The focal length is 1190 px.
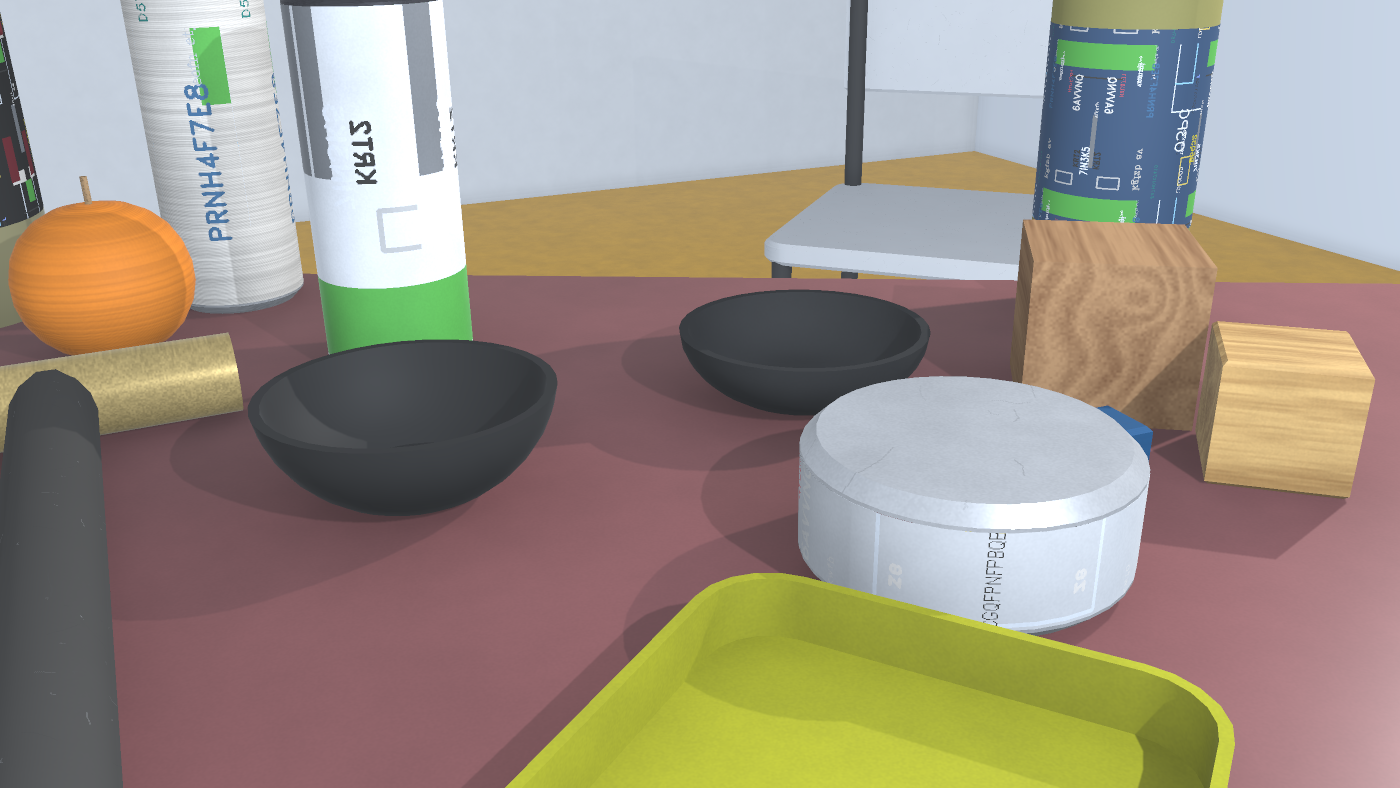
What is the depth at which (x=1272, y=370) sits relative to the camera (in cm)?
32.8

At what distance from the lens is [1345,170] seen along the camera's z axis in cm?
313.7

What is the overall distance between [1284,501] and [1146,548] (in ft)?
0.18

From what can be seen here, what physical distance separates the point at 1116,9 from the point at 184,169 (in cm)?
36.1

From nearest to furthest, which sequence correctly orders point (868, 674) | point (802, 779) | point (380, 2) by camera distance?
point (802, 779)
point (868, 674)
point (380, 2)

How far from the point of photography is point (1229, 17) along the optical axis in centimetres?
339.7

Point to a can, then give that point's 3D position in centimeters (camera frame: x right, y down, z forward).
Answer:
(973, 500), at (6.0, 2.3, 26.2)

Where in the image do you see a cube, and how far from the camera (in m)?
(1114, 316), 0.371 m

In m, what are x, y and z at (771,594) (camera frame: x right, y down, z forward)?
(0.016, 0.045, 0.267)

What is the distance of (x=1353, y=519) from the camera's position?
12.79 inches

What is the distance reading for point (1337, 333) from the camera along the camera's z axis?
351 millimetres

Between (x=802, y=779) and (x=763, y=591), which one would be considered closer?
(x=802, y=779)

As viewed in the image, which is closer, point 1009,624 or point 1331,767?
point 1331,767

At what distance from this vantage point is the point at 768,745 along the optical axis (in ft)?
0.77

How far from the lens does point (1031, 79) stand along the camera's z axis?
5.866 ft

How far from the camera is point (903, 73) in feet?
6.08

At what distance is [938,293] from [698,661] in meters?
0.30

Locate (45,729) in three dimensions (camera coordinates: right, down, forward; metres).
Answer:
(-0.114, 0.059, 0.208)

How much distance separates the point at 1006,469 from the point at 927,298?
244 millimetres
